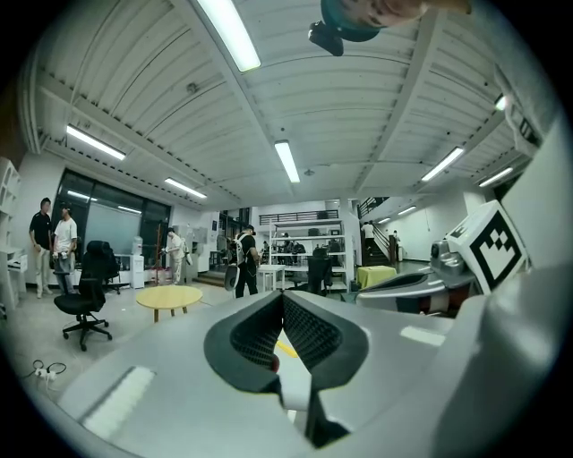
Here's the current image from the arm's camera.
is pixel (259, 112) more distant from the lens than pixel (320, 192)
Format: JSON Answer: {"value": false}
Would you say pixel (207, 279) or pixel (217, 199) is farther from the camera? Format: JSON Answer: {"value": "pixel (217, 199)"}
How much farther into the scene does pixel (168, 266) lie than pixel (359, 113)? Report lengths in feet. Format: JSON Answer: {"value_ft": 7.2}
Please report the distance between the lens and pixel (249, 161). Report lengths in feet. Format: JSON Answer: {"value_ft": 8.6}
